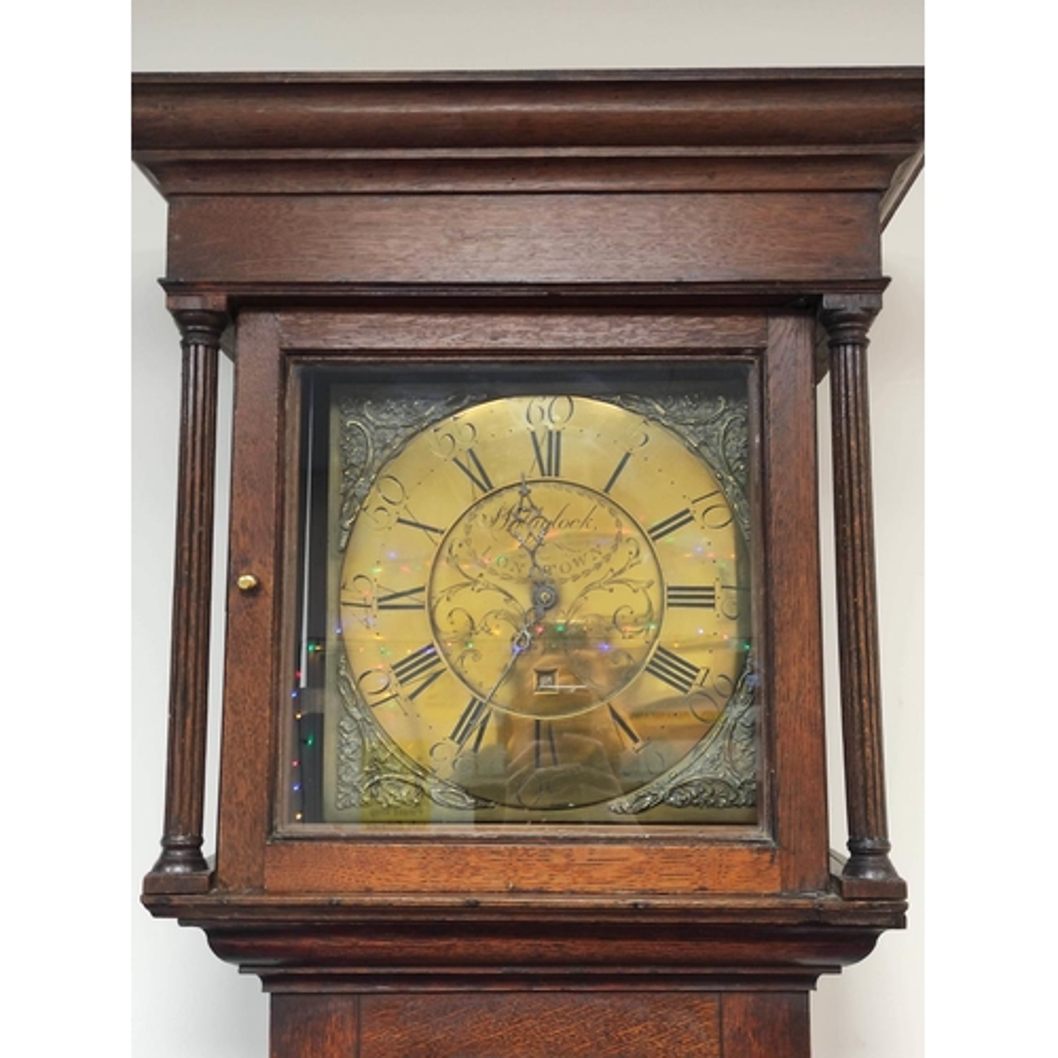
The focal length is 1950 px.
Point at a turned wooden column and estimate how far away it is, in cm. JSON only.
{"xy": [855, 595], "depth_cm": 130.3}
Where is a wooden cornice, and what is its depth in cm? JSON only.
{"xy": [532, 132], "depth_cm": 130.3}
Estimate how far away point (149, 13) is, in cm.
160.6
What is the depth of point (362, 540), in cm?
134.1
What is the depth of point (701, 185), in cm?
132.2
